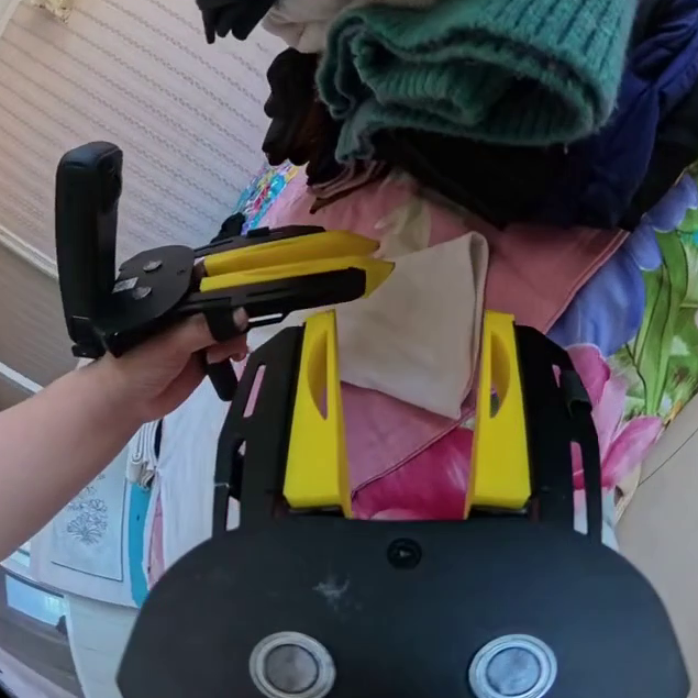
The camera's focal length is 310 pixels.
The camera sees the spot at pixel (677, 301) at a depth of 11 cm.
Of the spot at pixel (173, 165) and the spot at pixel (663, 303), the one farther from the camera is the spot at pixel (173, 165).
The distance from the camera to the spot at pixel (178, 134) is 143 cm.
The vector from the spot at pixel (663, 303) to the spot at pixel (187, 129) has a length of 214 cm.
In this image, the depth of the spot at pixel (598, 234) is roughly 13 cm.
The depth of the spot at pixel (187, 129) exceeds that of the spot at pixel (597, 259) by 128 cm.
